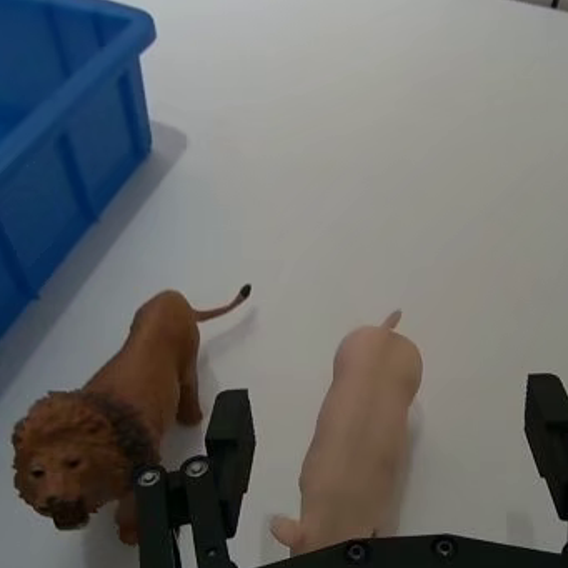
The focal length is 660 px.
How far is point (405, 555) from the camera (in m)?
0.110
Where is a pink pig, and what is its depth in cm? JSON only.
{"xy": [352, 465], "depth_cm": 18.9}
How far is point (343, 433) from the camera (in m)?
0.194
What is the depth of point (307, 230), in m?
0.311
